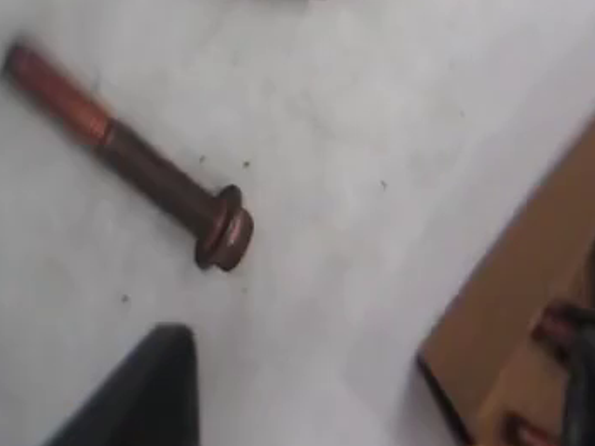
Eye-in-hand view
[request] what depth is pixel column 500, row 140 at
Answer in a sentence.
[reply] I'd estimate 27.1 centimeters.
[request] In this picture, how far from the camera is pixel column 155, row 300? Tell me briefly.
[reply] Close to 24.8 centimeters.
[request] How far back from the lens is pixel column 31, row 409? Answer in a sentence.
[reply] Pixel column 31, row 409 sits about 24.8 centimeters away.
[request] Does pixel column 82, row 361 sit beyond the 15 centimeters mark from the camera? (Y/N)
[reply] Y
[request] Does pixel column 408, row 186 lie beyond 39 centimeters of the camera? (Y/N)
[reply] N
